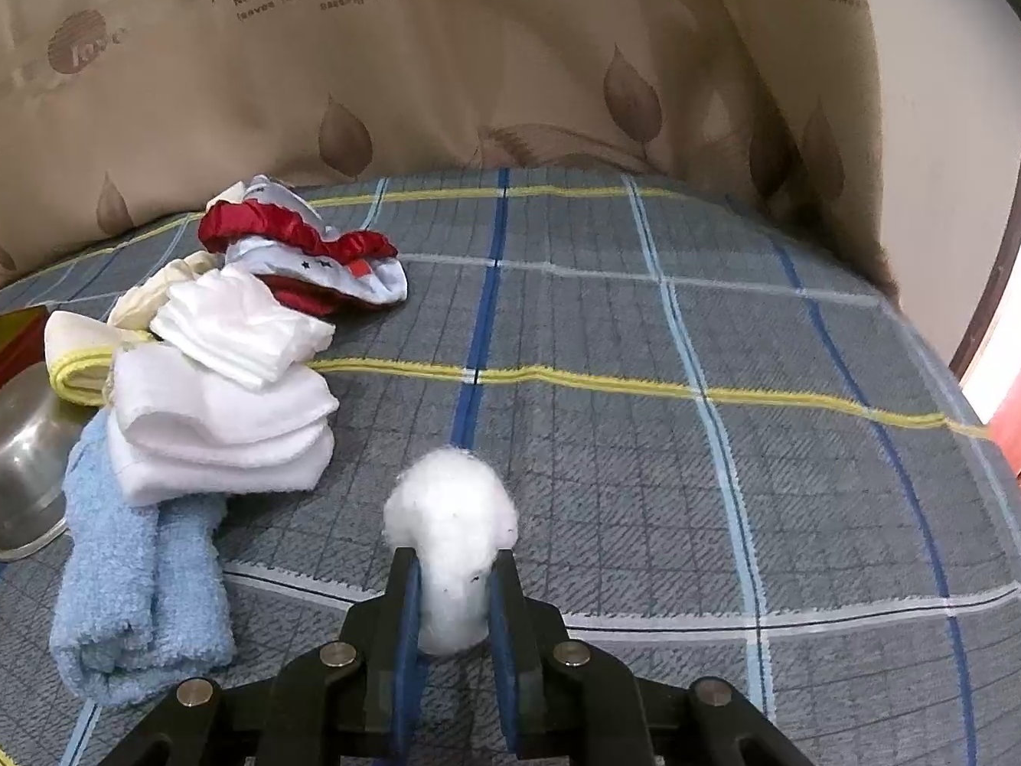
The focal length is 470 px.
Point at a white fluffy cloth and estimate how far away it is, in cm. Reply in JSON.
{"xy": [448, 508], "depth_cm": 11.3}
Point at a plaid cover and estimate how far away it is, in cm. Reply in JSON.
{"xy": [754, 484], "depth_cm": 15.2}
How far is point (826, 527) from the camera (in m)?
0.133
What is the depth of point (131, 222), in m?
0.393
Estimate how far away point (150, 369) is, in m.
0.123
